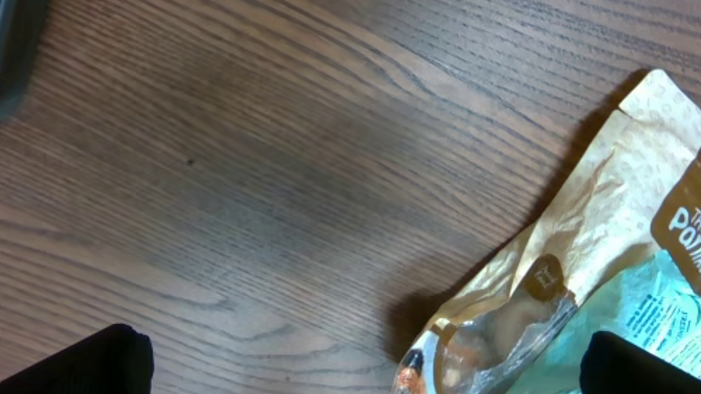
* **distance camera to the point at x=0, y=7:** 18.5cm
* **nearest to cam (the point at x=330, y=77|the point at x=125, y=318):** The point at x=330, y=77
* **the point at x=454, y=18 distance to camera:** 21.3cm
* **3D dist the point at x=125, y=318 to the point at x=330, y=77:** 18.0cm
